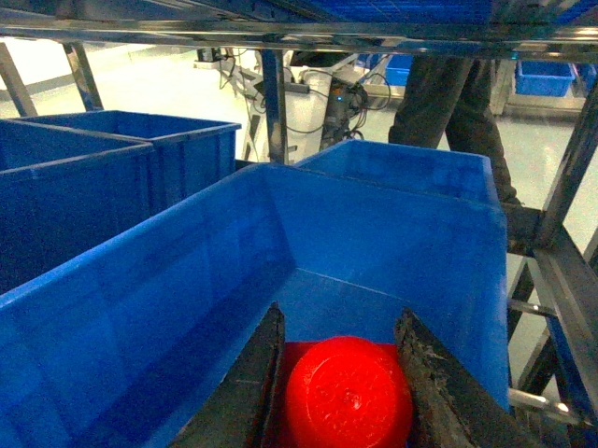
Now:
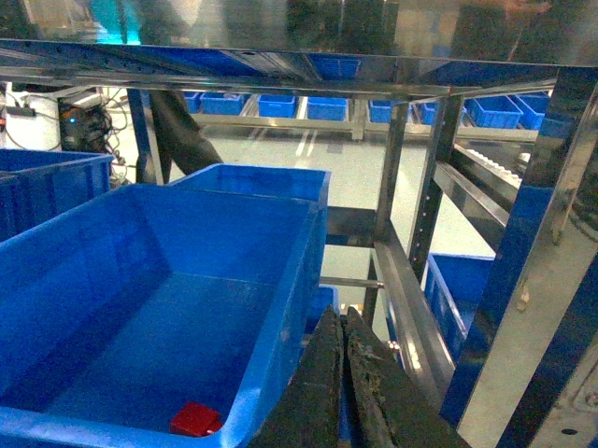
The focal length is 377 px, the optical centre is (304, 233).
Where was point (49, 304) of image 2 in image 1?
[169, 301]
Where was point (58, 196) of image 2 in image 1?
[188, 169]
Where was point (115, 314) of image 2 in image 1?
[234, 312]
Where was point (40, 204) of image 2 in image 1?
[172, 178]
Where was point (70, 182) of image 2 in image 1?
[200, 153]
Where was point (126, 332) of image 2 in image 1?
[244, 339]
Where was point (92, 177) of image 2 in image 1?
[220, 148]
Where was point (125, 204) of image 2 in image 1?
[254, 187]
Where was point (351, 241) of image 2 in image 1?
hidden
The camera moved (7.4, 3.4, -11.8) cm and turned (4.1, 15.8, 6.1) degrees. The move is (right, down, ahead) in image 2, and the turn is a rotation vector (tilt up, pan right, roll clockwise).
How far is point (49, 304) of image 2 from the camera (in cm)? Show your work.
In image 1: (169, 301)
Lens distortion: small
Corrected for the turn = (169, 301) rotated by (-4.1, -15.8, -6.1) degrees = (43, 365)
Disparity in y = 365 - 304 = 61 px
Pixels from centre = 365 - 233 = 132 px
Depth = (focal length · move down - pixels from centre · move ahead) / disparity = (377 · 3.4 - 132 · (-11.8)) / 61 = (1281.8 - (-1557.6)) / 61 = 2839.4 / 61 = 46.5 cm
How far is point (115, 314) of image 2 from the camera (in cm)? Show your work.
In image 1: (234, 312)
Lens distortion: small
Corrected for the turn = (234, 312) rotated by (-4.1, -15.8, -6.1) degrees = (127, 364)
Disparity in y = 364 - 314 = 50 px
Pixels from centre = 364 - 233 = 131 px
Depth = (focal length · move down - pixels from centre · move ahead) / disparity = (377 · 3.4 - 131 · (-11.8)) / 50 = (1281.8 - (-1545.8)) / 50 = 2827.6 / 50 = 56.6 cm
